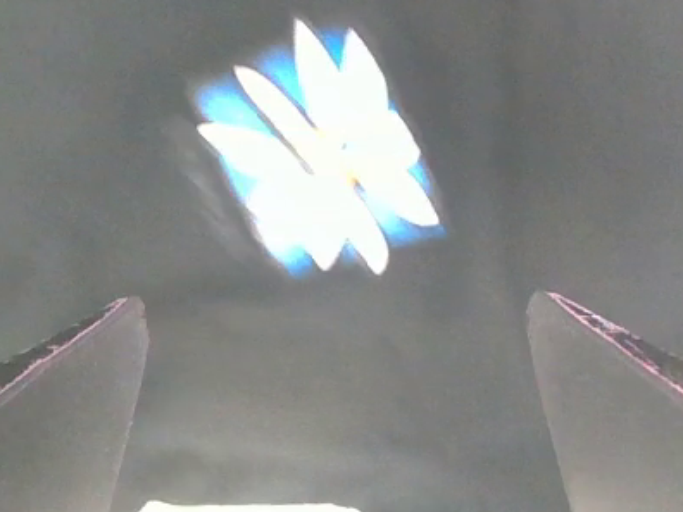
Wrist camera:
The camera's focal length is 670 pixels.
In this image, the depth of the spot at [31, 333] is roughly 28.3cm.
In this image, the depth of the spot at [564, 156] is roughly 23.0cm.
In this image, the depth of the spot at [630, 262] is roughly 24.1cm.
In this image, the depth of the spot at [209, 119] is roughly 24.3cm.
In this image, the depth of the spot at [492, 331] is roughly 25.5cm.
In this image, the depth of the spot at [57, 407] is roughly 10.5cm.
